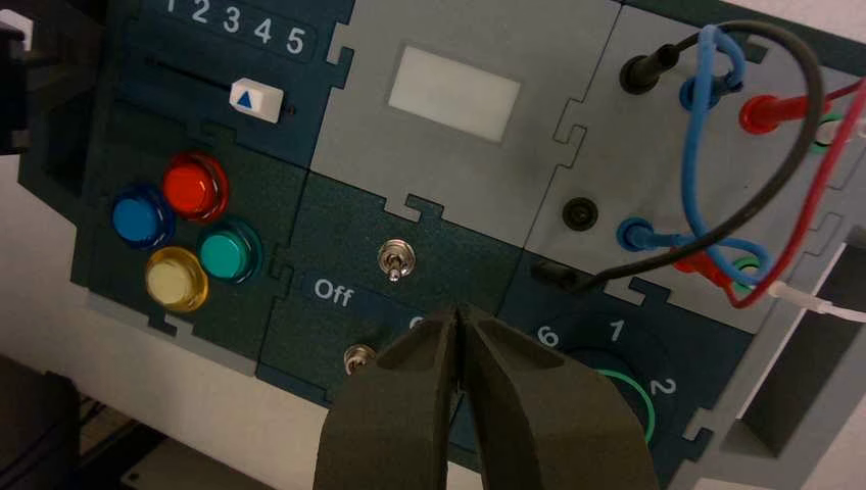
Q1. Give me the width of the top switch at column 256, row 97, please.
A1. It's about 1.4 cm across.

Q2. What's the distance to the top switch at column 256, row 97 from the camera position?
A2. It's roughly 17.8 cm from the lens.

